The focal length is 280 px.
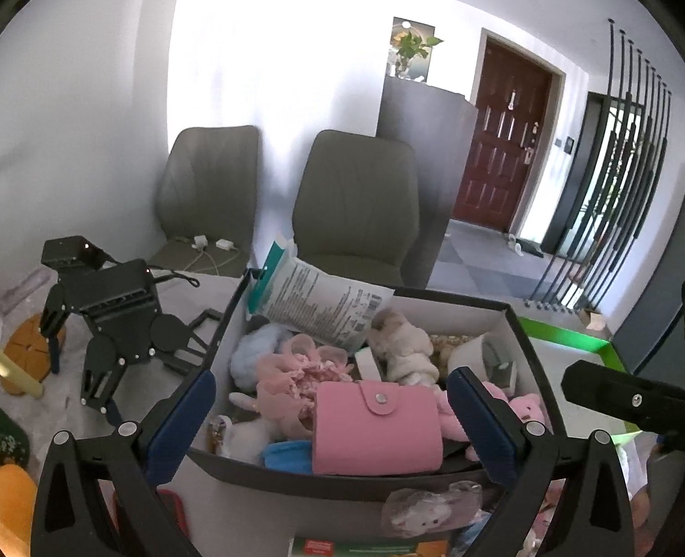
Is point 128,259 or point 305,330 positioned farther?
point 128,259

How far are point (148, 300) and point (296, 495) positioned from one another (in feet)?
0.807

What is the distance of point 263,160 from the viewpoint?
102.0cm

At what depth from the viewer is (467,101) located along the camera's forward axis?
2.784ft

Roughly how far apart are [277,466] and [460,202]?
117.80 inches

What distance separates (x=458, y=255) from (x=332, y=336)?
2.152 meters

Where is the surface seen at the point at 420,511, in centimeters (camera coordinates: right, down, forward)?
(6.3, 17.9, 15.5)

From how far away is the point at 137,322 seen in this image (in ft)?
0.763

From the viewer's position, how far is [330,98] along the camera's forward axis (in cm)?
87.9

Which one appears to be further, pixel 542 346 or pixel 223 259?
pixel 223 259

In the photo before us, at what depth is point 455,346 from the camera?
0.993 feet

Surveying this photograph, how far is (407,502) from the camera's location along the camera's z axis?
15.4 cm

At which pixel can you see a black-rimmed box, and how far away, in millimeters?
(317,478), 142 millimeters

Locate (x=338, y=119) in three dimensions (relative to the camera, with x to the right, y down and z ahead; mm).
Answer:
(-11, -594, 926)

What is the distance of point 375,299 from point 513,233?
317.6 centimetres

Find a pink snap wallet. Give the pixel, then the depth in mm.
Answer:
[375, 427], 184 mm

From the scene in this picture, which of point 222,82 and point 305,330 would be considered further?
point 222,82

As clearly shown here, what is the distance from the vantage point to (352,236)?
1046mm

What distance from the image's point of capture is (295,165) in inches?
40.73
